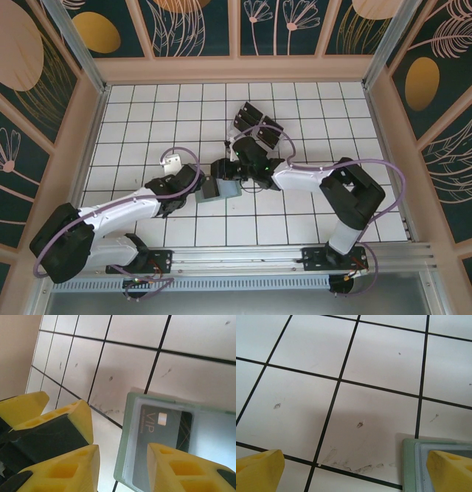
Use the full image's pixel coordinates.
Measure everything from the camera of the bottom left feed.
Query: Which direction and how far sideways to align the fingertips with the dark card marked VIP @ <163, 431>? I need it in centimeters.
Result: About 4 cm to the right, I think.
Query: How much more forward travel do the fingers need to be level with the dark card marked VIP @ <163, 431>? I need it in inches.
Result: Something like 3 in.
